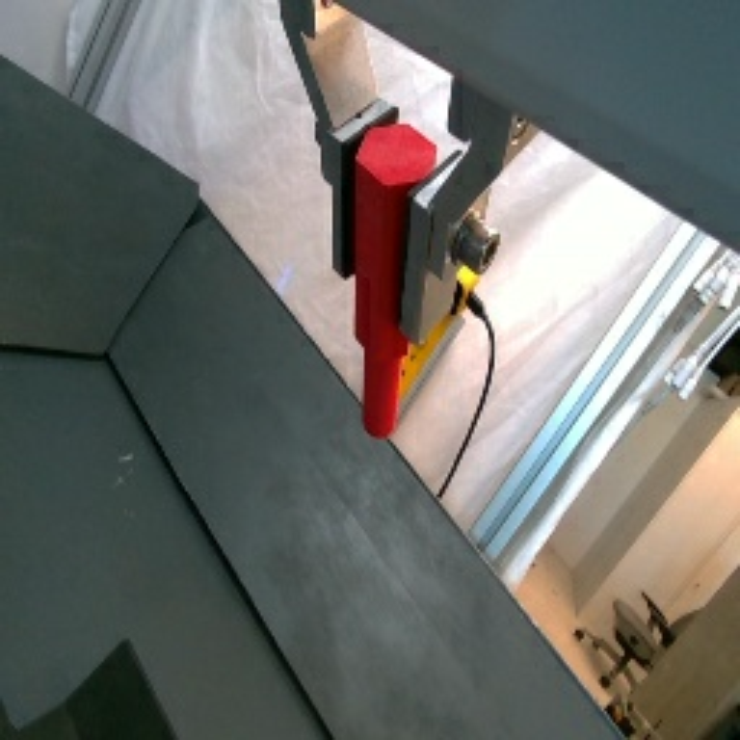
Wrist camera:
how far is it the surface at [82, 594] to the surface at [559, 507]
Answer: About 45.9 centimeters apart.
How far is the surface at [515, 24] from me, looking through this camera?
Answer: Roughly 6.0 centimeters.
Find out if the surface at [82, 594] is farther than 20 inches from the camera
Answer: no
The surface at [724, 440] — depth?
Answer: 332.6 centimeters.
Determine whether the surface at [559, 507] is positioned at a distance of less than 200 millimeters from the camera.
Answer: no
